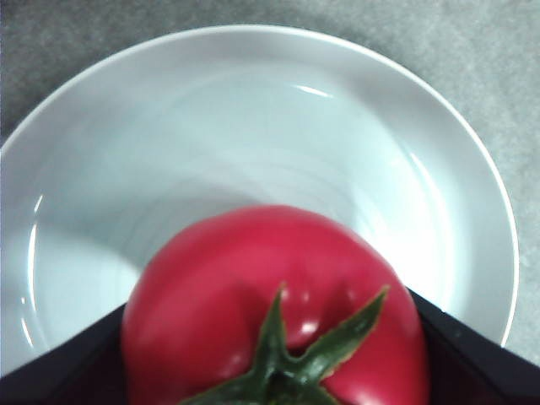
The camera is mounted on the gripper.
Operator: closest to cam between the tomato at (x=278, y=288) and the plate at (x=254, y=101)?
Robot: The tomato
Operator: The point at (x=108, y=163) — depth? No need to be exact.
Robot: 127mm
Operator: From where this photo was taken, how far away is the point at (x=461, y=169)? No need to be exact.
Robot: 130mm
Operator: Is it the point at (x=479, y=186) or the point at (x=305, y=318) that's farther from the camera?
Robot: The point at (x=479, y=186)
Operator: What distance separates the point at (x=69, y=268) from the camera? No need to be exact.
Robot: 136mm
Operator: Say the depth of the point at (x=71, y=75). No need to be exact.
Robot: 122mm
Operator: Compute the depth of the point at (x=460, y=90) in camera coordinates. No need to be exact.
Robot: 136mm
